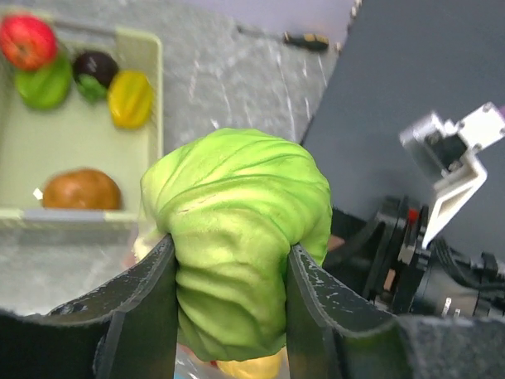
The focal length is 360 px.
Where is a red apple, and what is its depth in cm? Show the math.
Position in the image: (27, 41)
Opposite edges: (4, 53), (49, 26)
Size in the image = √((49 - 4)² + (53 - 26)²) = 52 px
Physical size ≈ 6.4 cm
Distance = focal length × physical size / size in the image = 360 × 6.4 / 52 = 44.3 cm
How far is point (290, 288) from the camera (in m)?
0.121
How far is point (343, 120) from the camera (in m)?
0.304
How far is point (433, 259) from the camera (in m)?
0.207
